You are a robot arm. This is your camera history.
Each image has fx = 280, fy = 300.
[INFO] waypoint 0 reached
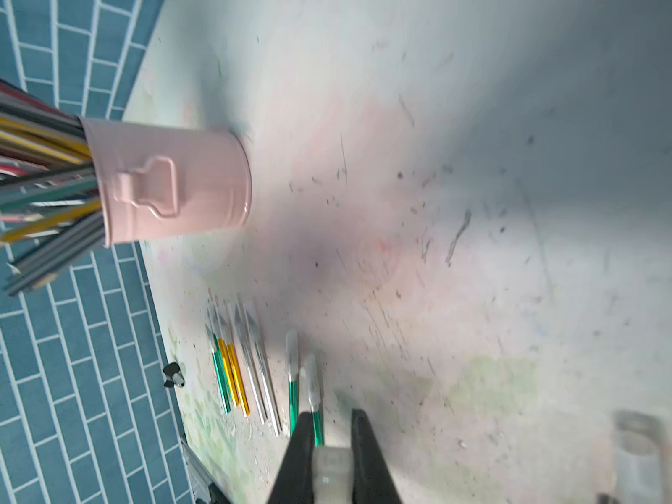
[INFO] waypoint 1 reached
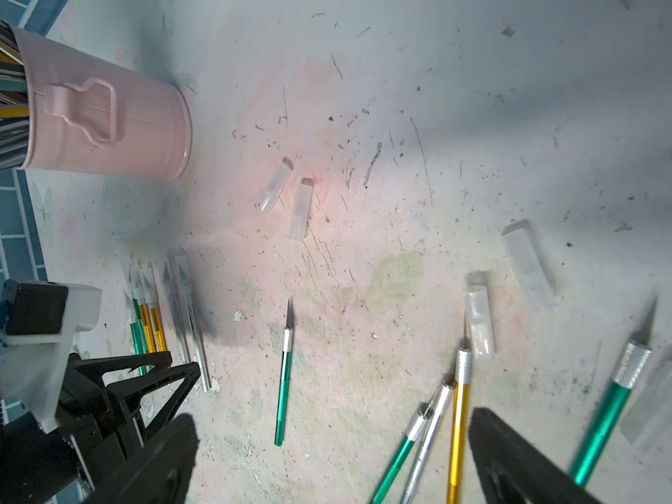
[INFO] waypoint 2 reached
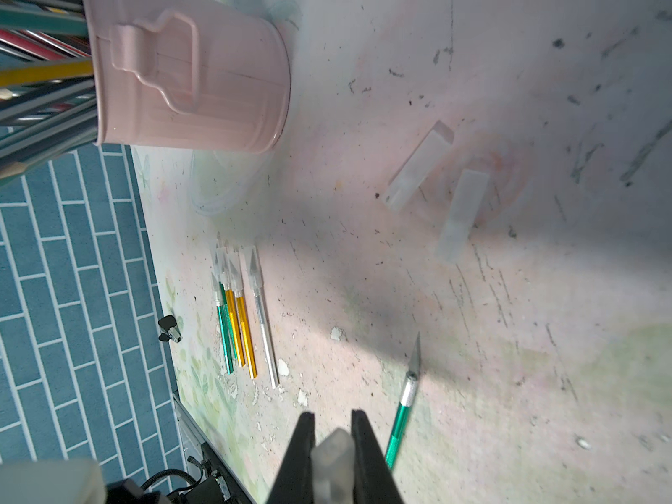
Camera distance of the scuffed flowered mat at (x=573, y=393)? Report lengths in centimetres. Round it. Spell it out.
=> twelve centimetres
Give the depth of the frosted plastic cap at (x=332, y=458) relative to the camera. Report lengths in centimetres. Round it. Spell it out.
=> seven centimetres
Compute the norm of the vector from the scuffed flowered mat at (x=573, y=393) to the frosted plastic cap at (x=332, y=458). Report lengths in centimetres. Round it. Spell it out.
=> eleven centimetres
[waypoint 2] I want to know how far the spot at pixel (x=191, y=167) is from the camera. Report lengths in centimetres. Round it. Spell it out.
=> thirty-six centimetres
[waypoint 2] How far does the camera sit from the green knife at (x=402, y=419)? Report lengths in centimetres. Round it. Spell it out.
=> eighteen centimetres
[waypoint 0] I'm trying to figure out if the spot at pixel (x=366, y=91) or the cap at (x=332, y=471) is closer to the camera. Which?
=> the cap at (x=332, y=471)
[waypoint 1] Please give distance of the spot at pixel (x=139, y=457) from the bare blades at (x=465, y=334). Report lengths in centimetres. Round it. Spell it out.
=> seventeen centimetres
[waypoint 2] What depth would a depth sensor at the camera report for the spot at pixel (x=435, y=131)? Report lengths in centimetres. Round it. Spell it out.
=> fourteen centimetres
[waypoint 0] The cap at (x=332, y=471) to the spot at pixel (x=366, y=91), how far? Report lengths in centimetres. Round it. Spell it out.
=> seventeen centimetres
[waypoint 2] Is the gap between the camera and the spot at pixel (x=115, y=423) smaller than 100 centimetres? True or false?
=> true
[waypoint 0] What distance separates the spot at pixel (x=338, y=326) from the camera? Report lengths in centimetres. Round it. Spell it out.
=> twenty-two centimetres
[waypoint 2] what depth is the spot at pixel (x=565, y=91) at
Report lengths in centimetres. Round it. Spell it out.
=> eleven centimetres
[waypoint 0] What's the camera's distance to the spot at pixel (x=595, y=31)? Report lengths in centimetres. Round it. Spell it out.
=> ten centimetres
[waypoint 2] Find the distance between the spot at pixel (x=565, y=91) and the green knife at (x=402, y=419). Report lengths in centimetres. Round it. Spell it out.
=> eighteen centimetres
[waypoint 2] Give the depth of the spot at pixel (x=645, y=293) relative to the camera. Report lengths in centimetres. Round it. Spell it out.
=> ten centimetres
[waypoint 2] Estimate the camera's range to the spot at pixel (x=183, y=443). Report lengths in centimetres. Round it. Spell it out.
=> seventy centimetres
